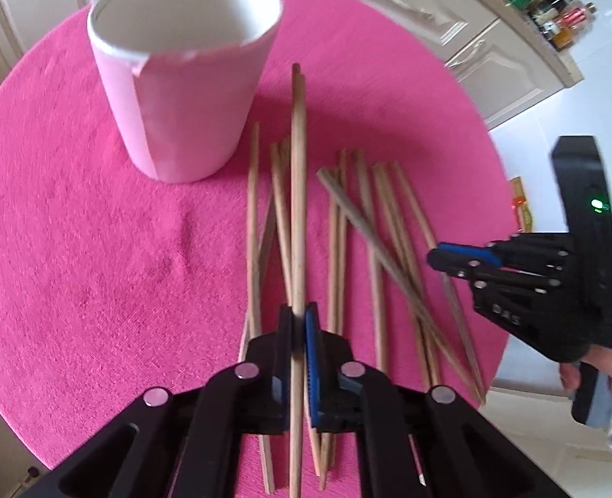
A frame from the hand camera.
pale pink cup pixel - x=183, y=78
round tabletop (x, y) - x=79, y=254
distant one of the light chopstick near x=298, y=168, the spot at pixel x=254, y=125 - the spot at pixel x=254, y=125
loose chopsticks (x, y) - x=369, y=225
